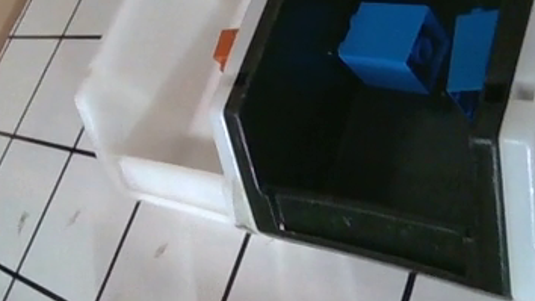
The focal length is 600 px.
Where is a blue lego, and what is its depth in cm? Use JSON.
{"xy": [393, 47], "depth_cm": 27.9}
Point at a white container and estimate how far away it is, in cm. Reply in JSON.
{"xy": [148, 88], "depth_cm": 36.4}
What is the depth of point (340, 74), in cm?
30.5
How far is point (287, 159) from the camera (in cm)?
28.1
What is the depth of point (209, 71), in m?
0.399
